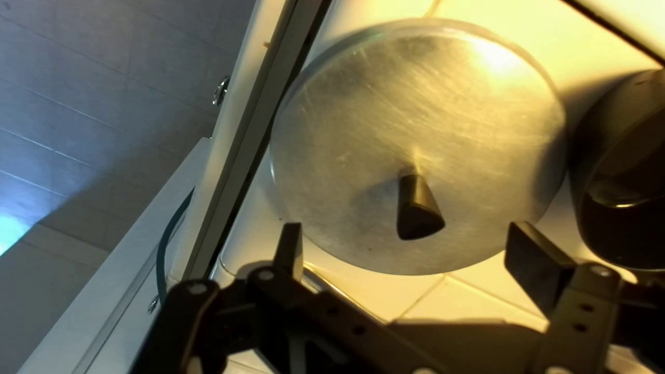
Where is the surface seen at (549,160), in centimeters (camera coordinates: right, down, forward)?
(10.5, -1.5, 18.6)

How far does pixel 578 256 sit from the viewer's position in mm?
250

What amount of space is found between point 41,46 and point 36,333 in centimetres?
107.0

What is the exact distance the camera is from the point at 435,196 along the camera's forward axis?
20.4 centimetres

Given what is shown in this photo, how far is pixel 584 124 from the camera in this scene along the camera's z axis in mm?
187

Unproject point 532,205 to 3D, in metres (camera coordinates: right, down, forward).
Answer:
(0.105, 0.008, 0.202)

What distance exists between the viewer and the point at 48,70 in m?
1.278

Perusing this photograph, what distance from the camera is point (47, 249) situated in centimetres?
170.2

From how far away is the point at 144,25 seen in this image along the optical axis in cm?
115.2

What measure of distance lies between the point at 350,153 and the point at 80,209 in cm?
184.2

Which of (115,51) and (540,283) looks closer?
(540,283)

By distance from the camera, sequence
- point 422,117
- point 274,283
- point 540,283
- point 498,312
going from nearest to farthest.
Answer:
point 274,283
point 540,283
point 422,117
point 498,312

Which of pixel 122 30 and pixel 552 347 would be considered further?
pixel 122 30

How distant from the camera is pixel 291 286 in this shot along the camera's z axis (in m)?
0.110

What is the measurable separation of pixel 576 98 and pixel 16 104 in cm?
175.1

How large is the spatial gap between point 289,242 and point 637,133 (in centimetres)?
18.8

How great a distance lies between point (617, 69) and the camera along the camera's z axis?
0.589 feet

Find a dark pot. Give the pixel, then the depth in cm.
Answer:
(618, 171), 21.0 cm
